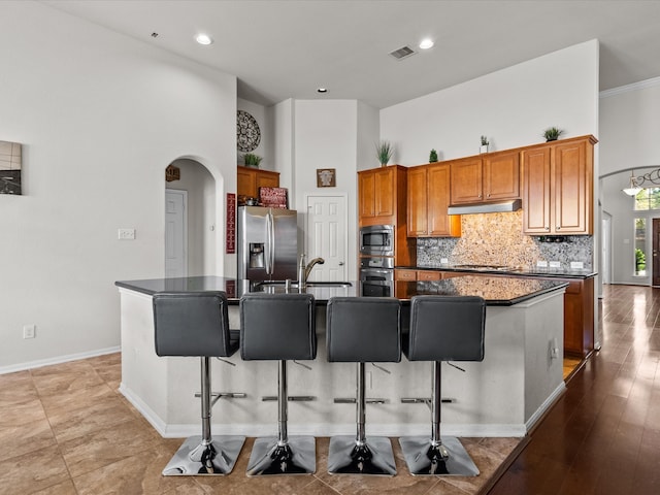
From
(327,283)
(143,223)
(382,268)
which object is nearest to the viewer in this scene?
(327,283)

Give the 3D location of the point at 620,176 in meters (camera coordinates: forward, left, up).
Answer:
(10.19, -7.96, 1.94)

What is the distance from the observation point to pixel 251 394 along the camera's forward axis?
2.37 metres

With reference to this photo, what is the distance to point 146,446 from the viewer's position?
2232mm

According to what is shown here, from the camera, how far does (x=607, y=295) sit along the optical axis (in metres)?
8.57

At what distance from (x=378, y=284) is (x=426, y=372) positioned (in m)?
0.70

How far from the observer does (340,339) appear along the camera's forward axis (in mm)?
1899

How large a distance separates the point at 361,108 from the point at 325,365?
16.0 ft

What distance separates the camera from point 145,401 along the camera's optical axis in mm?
2641

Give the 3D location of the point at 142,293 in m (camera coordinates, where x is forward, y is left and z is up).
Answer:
(2.56, 1.29, -0.32)

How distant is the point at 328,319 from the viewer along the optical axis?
1.90 meters

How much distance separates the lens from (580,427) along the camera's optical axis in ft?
8.14

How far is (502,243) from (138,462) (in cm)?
475

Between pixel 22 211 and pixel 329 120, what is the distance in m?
4.22

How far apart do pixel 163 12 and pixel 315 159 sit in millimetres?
2855

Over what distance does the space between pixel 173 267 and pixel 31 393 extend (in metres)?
2.78

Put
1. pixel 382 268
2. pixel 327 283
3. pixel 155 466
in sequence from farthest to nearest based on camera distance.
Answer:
1. pixel 382 268
2. pixel 327 283
3. pixel 155 466

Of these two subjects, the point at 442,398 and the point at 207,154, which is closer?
the point at 442,398

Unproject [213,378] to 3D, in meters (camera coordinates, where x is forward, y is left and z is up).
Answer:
(2.37, 0.74, -0.84)

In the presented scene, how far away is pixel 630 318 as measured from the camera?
600 centimetres

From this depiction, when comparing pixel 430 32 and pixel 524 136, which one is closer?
pixel 430 32

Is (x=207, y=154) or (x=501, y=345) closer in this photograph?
(x=501, y=345)

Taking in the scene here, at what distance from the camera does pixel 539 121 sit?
4750mm
